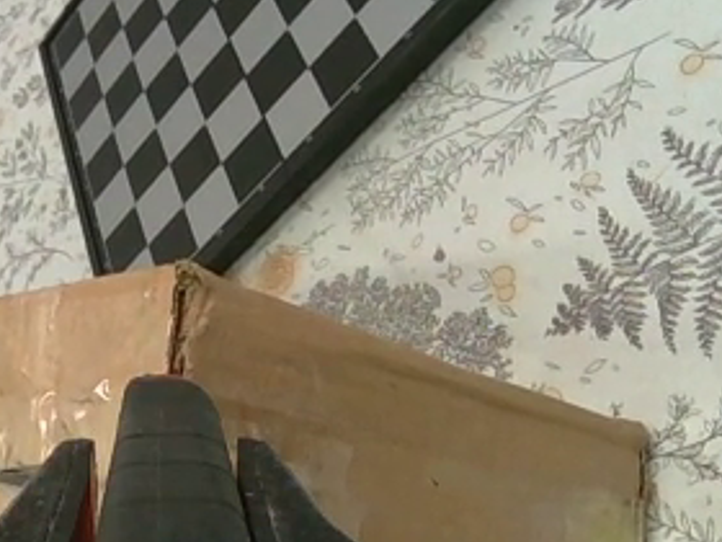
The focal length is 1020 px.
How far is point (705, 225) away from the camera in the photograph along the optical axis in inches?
15.56

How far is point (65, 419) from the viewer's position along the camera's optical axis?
0.250m

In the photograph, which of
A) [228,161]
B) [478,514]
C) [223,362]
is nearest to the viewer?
[223,362]

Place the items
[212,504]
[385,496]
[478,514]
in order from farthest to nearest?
[478,514]
[385,496]
[212,504]

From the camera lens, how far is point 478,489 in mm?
299

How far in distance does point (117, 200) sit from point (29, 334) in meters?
0.368

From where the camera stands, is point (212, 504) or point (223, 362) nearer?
point (212, 504)

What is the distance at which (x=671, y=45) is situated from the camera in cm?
42.7

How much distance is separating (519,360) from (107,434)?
0.229 meters

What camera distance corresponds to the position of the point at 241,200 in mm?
546

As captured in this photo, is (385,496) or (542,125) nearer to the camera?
(385,496)

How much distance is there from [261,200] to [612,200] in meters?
0.187

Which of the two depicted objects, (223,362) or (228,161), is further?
(228,161)

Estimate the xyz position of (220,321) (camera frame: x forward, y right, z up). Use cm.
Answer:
(23.5, -3.3, -1.2)

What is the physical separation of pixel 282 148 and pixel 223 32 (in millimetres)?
110

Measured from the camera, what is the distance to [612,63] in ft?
1.452

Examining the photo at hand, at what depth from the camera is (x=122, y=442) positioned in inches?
5.26

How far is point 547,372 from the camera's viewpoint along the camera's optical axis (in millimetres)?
418

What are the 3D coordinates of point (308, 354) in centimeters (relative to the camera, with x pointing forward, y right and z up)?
(25.4, -1.4, -2.1)

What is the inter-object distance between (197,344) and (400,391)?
70mm

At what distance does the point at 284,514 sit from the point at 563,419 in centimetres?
23.8

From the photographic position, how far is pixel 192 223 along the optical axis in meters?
0.569

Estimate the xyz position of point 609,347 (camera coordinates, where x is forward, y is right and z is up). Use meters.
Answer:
(0.404, 0.092, -0.030)
